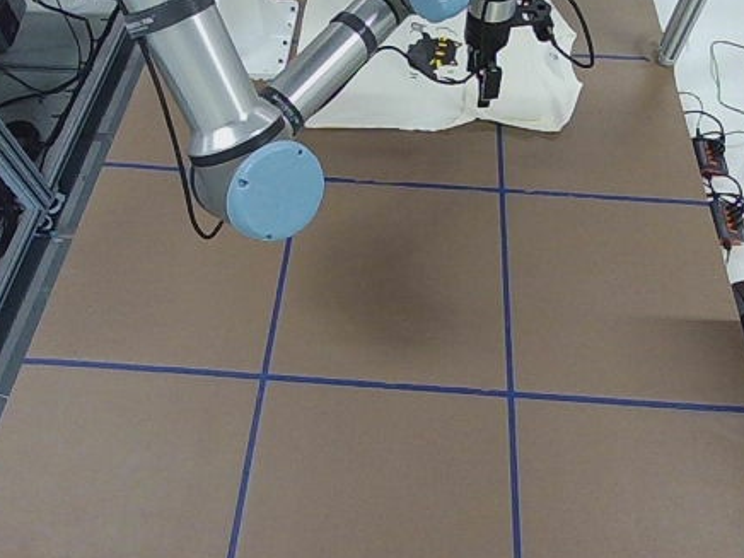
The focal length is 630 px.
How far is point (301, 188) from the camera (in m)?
0.72
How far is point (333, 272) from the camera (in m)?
1.13
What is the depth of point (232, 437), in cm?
96.8
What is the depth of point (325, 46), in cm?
89.2
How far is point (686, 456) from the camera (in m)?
0.95
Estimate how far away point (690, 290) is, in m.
1.11
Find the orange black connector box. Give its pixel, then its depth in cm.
(712, 157), 137.7 cm
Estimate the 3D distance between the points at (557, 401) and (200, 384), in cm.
57.0
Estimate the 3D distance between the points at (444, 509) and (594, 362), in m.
0.34
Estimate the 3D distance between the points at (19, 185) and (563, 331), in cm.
176.0
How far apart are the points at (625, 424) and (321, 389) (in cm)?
47.7
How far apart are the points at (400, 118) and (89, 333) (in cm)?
71.6
